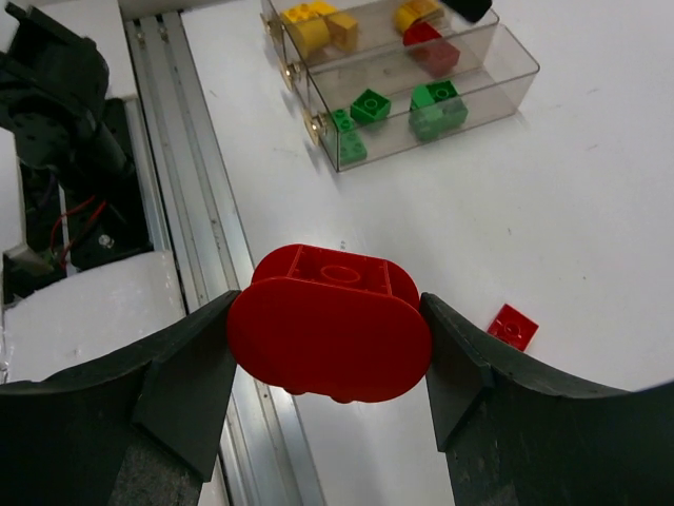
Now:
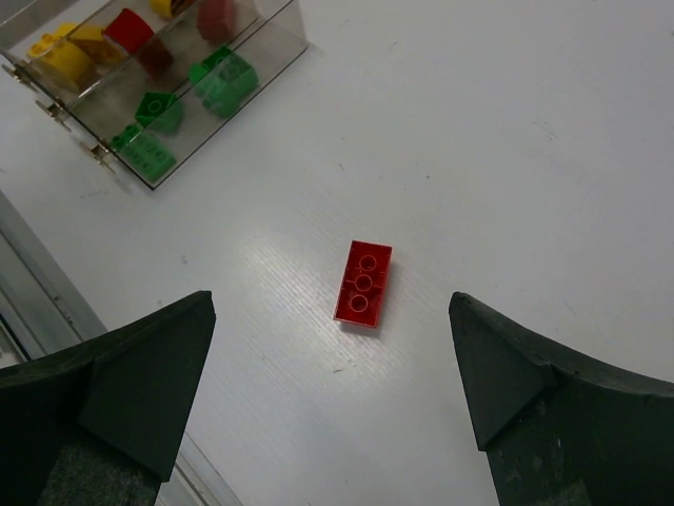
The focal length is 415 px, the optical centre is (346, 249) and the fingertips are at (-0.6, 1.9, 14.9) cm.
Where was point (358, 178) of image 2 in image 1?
[521, 248]
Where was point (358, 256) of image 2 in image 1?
[506, 319]
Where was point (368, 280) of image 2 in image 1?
[506, 343]
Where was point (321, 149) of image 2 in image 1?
[497, 207]
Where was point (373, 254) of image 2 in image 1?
[519, 324]
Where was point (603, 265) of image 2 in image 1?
out of view
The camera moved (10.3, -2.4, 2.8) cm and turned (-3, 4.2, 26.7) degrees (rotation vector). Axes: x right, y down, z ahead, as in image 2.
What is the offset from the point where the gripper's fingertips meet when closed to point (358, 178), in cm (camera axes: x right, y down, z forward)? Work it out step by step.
In image 1: (521, 248)
Lens distortion: small
With the camera's turn undone = (521, 248) rotated by (3, -4.2, -26.7) degrees = (465, 157)
Shift in x = 465 - 358 = 107 px
Pixels from centre = 465 - 346 = 119 px
Depth = (focal length · move right - pixels from centre · move ahead) / shift = (415 · 10.3 - 119 · 2.8) / 107 = (4274.5 - 333.2) / 107 = 3941.3 / 107 = 36.8 cm
Right of the camera = (x - centre x) · depth / focal length = (358 - 346) · 36.8 / 415 = 1.1 cm
Down from the camera = (y - centre y) · depth / focal length = (178 - 249) · 36.8 / 415 = -6.3 cm
From the fingertips = (right, down, depth) - fingertips = (1.1, -6.3, 36.8) - (-0.6, 1.9, 14.9) = (1.7, -8.2, 21.9) cm
Between the fingers? no
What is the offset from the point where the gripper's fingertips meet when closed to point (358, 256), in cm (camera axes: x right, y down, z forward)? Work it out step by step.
In image 1: (506, 319)
Lens distortion: small
With the camera's turn undone = (506, 319) rotated by (3, -4.2, -26.7) degrees = (481, 226)
Shift in x = 481 - 358 = 123 px
Pixels from centre = 481 - 346 = 135 px
Depth = (focal length · move right - pixels from centre · move ahead) / shift = (415 · 10.3 - 135 · 2.8) / 123 = (4274.5 - 378) / 123 = 3896.5 / 123 = 31.7 cm
Right of the camera = (x - centre x) · depth / focal length = (358 - 346) · 31.7 / 415 = 0.9 cm
Down from the camera = (y - centre y) · depth / focal length = (256 - 249) · 31.7 / 415 = 0.5 cm
From the fingertips = (right, down, depth) - fingertips = (0.9, 0.5, 31.7) - (-0.6, 1.9, 14.9) = (1.5, -1.4, 16.8) cm
Between the fingers? no
